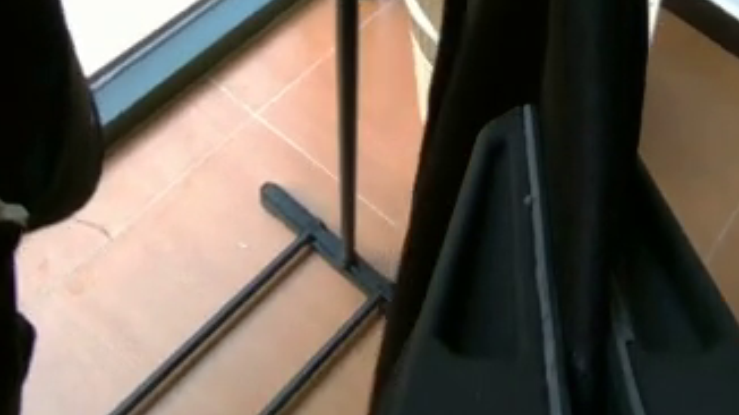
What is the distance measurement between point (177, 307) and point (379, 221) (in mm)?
365

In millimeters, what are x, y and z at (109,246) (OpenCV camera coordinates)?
(-426, 62, 1327)

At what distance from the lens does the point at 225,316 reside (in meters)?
1.26

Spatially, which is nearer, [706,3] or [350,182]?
[350,182]

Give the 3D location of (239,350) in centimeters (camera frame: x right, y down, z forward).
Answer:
(-20.3, 22.8, 125.2)

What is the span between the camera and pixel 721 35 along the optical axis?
5.084ft

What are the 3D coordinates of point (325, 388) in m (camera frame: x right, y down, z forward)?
(-0.066, 0.290, 1.230)

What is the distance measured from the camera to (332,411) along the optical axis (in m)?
1.21

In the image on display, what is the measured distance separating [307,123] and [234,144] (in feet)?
0.45

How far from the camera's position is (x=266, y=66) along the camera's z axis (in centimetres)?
149.8

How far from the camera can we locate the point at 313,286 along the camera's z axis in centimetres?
129.6

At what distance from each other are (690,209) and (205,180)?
92.9 centimetres

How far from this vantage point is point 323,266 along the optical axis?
131.0cm

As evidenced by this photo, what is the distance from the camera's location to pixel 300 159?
1409mm

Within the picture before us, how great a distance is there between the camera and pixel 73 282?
4.259 ft

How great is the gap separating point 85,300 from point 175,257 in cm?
14.9

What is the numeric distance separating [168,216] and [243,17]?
1.413 ft

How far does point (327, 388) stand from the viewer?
4.037ft

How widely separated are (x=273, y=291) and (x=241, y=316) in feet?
0.21
